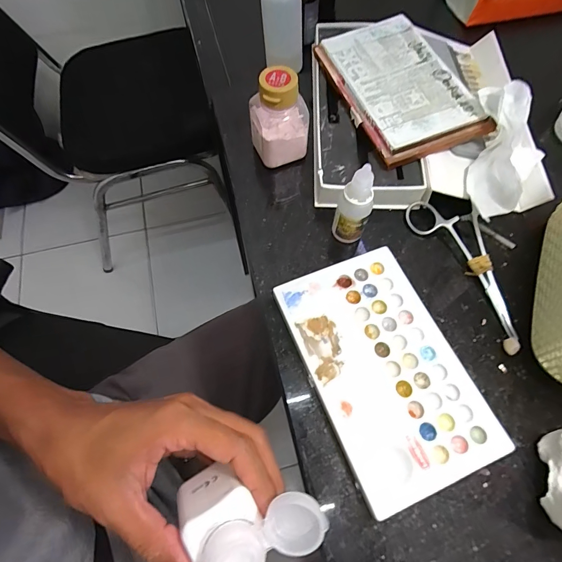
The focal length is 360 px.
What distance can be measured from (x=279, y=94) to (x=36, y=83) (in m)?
1.130

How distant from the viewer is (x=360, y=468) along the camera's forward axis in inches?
8.34

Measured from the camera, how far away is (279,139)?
0.955 feet

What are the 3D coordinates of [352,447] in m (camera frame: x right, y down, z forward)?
(0.043, 0.101, 0.217)

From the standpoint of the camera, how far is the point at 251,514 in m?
0.191

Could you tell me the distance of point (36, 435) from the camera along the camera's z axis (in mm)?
216

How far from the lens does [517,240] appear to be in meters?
0.286

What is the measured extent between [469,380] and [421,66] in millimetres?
262

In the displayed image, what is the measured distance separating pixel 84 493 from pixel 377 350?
191 millimetres

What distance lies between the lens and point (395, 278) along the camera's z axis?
262 mm

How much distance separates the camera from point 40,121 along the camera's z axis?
115.9 cm

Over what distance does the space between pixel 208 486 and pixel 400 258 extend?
206 millimetres

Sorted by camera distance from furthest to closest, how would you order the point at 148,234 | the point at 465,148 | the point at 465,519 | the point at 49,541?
the point at 148,234 > the point at 465,148 > the point at 49,541 > the point at 465,519

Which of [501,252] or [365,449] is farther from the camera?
[501,252]

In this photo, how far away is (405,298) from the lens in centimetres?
25.6

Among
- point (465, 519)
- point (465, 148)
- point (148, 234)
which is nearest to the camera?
point (465, 519)

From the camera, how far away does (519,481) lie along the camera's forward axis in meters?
0.216

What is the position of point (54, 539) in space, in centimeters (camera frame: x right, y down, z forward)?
(-15.6, 17.8, 24.7)

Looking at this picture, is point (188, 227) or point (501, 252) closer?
point (501, 252)

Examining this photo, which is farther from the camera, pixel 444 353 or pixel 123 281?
pixel 123 281

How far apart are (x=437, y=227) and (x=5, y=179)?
4.496ft

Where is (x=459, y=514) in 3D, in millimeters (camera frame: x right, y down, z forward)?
(105, 137, 209)

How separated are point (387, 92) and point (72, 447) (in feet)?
1.119
